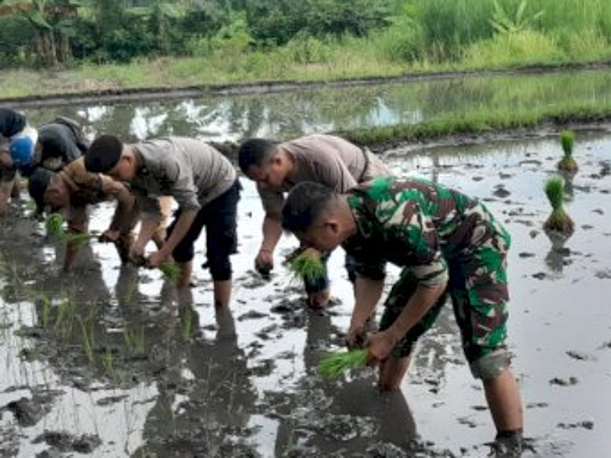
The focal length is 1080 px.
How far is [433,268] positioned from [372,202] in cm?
41

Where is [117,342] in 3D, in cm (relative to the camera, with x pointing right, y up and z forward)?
(-111, -68, 657)

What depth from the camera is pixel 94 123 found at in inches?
628

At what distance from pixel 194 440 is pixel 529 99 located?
12.5m

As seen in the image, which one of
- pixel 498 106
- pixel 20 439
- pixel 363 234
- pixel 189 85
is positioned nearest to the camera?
pixel 363 234

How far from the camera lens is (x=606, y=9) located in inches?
924

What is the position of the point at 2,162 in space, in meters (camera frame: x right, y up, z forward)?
(-2.46, 0.54, 9.16)

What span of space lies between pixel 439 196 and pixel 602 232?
14.4 ft

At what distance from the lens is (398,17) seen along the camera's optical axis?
25.2 m

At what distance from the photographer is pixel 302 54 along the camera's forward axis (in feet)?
75.6

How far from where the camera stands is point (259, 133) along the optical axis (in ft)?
47.6

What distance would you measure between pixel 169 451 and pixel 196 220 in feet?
7.11

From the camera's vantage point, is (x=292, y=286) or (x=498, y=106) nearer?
(x=292, y=286)

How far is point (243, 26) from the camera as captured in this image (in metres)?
25.1

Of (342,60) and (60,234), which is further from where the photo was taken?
(342,60)

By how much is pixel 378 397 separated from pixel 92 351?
187 cm

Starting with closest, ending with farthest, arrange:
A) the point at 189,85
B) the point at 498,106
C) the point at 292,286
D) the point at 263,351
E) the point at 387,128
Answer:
1. the point at 263,351
2. the point at 292,286
3. the point at 387,128
4. the point at 498,106
5. the point at 189,85

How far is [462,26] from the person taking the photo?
23.1 metres

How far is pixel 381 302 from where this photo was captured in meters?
7.08

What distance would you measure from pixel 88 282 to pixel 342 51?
644 inches

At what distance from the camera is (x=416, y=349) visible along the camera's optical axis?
609 centimetres

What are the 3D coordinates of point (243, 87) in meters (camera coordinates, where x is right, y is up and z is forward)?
(-1.08, 2.52, 19.44)

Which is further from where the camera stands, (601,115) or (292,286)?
(601,115)
